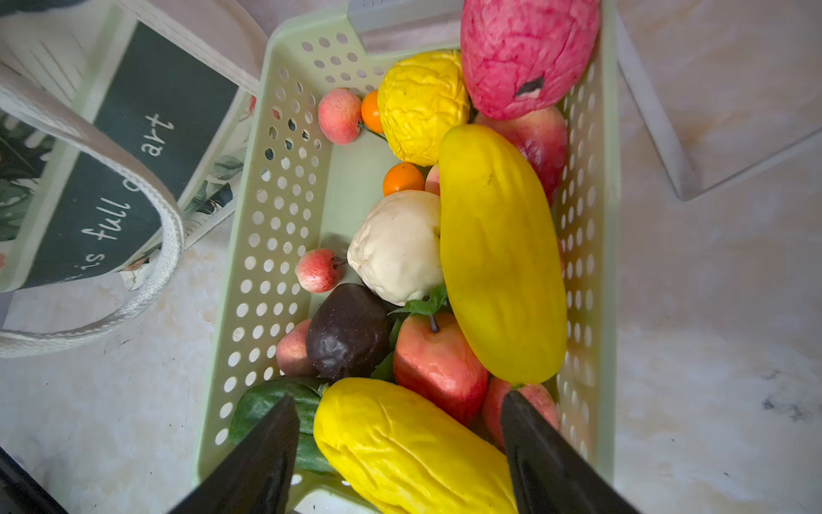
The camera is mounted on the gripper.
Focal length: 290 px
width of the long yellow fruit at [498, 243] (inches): 2
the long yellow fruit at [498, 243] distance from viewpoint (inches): 5
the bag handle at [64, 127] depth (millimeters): 137
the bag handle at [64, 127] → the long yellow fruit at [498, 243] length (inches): 8
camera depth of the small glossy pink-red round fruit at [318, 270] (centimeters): 22
